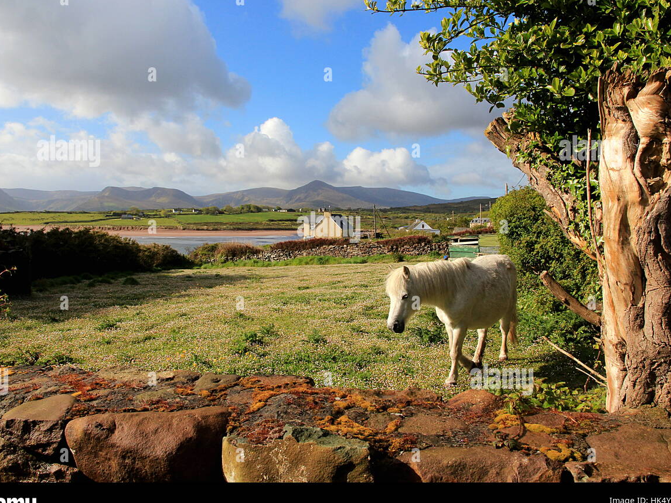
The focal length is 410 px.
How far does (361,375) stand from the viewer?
285 inches

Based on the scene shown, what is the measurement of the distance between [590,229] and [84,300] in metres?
17.7

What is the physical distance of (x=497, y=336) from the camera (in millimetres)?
10350

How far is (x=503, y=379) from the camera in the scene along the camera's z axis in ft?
20.5

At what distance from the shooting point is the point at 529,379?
660cm

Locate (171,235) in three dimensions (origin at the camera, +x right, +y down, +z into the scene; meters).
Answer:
(-27.13, -2.69, 67.88)

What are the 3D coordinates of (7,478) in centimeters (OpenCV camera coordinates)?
(-244, 169, 301)

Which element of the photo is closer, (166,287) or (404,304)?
(404,304)

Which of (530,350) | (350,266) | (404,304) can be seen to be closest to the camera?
(404,304)

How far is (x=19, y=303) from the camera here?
15.6m

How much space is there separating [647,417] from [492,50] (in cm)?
382

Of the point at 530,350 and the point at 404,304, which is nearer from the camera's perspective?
the point at 404,304

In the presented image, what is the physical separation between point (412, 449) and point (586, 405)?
2.51 meters

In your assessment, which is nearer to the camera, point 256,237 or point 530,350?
point 530,350

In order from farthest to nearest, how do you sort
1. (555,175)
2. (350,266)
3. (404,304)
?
(350,266), (404,304), (555,175)

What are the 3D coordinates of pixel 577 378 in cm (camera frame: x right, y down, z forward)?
(437, 230, 751)

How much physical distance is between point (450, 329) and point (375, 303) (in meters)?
6.91

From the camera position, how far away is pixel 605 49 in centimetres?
371

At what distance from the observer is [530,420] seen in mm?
3217

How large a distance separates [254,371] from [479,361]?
4309 millimetres

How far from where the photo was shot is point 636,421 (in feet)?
10.9

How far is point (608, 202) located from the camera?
11.8ft
